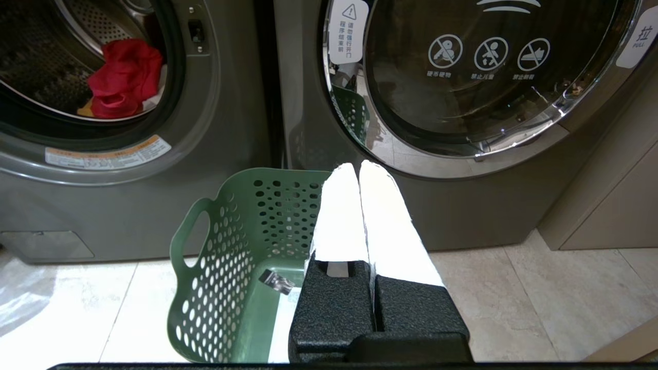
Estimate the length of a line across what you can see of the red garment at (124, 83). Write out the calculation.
Real size ≈ 16.7 cm
Endpoints: (124, 39), (124, 116)
Apparent size = 116 - 39 = 77 px
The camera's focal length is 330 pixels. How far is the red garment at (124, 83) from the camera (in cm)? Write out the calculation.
Distance = focal length * real size / apparent size = 330 * 16.7 / 77 = 71.6 cm
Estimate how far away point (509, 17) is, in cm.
49.9
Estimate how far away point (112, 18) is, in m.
0.956
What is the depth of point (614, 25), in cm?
52.3
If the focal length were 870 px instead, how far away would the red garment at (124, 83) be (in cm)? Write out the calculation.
Distance = focal length * real size / apparent size = 870 * 16.7 / 77 = 188.7 cm
